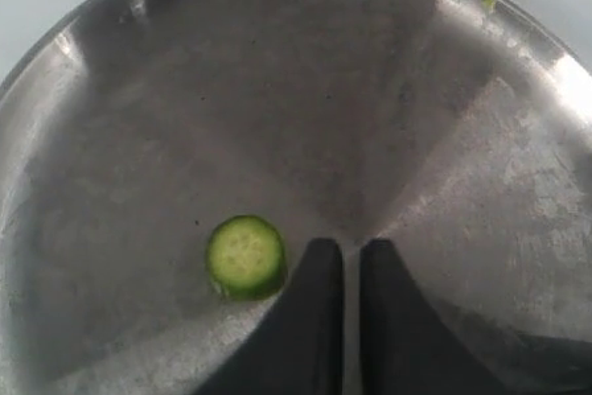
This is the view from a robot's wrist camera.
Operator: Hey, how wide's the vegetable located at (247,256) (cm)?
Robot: approx. 2.6 cm
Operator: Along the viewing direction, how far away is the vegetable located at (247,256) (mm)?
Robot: approx. 215 mm
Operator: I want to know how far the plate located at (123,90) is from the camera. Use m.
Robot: approx. 0.235 m
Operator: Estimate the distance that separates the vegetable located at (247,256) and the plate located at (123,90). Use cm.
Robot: approx. 7.6 cm
